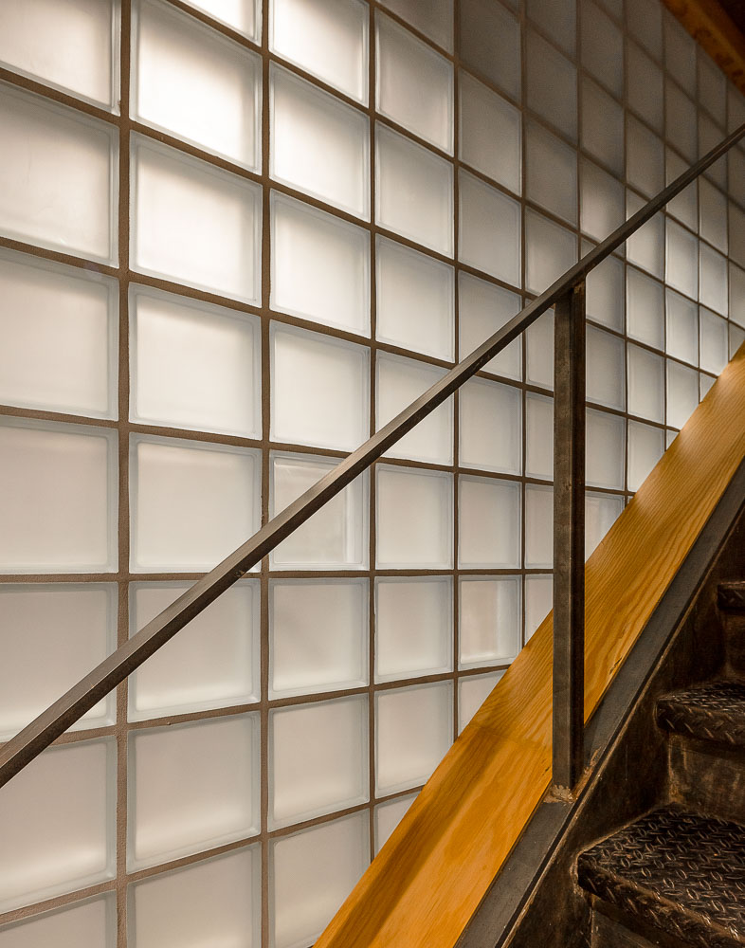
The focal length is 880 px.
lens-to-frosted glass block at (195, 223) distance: 116 centimetres
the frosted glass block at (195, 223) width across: 18 centimetres
